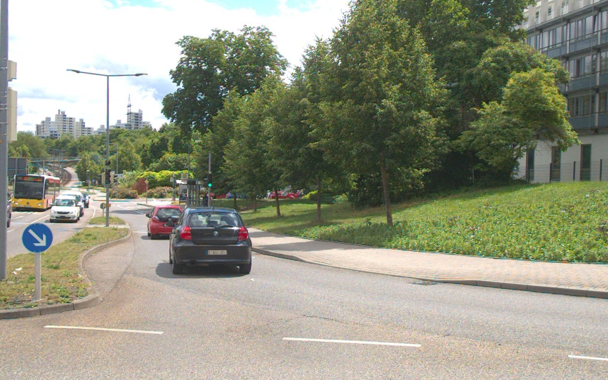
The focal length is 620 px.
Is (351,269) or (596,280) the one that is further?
(351,269)

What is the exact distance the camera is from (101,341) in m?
7.11

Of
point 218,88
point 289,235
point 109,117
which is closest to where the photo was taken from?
point 289,235

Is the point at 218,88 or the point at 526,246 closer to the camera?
the point at 526,246

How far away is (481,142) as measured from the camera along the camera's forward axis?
3371 cm

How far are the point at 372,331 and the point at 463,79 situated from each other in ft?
104

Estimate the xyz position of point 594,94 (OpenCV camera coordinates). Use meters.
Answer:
(23.04, -7.19, 49.56)

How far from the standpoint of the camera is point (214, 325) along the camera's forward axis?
8021mm

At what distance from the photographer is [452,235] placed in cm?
1975

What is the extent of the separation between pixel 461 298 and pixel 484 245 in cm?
664

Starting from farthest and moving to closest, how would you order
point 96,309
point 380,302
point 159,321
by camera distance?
point 380,302
point 96,309
point 159,321

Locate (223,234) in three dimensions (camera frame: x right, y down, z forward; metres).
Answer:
(-1.64, 0.86, 12.75)

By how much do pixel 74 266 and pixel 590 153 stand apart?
151 ft

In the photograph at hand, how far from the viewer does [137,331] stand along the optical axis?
7.63 metres

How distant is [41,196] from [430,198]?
34950 mm

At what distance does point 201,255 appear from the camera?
1261cm

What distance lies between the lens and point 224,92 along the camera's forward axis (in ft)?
239

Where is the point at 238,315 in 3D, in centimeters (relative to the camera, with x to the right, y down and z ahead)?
(-90, 165, 863)

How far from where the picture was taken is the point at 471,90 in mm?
38459

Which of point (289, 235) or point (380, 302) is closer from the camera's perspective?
point (380, 302)

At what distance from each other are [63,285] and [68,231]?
25.8m

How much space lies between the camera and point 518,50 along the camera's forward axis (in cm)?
3700

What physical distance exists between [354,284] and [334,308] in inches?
112
